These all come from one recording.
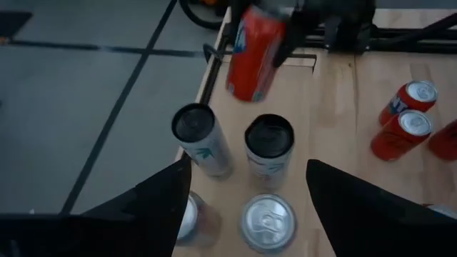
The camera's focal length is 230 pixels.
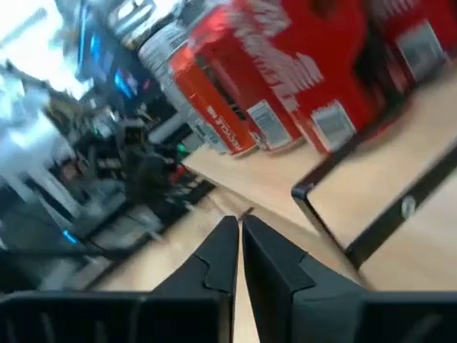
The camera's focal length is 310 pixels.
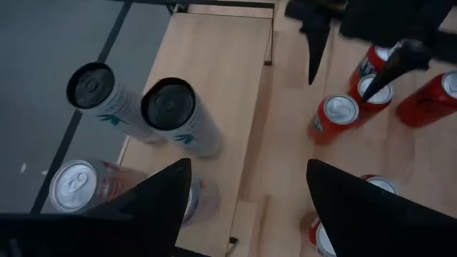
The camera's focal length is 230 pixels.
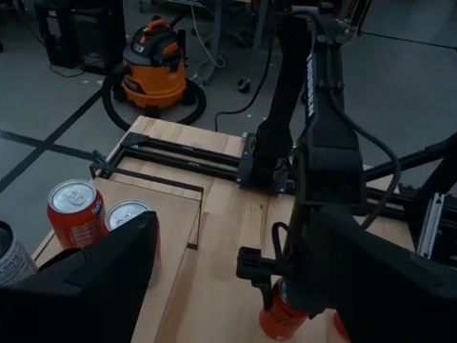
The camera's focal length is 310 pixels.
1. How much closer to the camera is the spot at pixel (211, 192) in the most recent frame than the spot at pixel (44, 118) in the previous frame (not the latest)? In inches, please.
34 inches
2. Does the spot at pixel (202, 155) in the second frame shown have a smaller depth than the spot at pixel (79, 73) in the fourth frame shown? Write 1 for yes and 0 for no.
1
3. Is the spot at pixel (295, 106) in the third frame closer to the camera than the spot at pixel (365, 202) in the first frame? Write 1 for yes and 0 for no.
0
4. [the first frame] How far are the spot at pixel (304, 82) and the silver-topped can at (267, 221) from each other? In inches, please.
approximately 13 inches
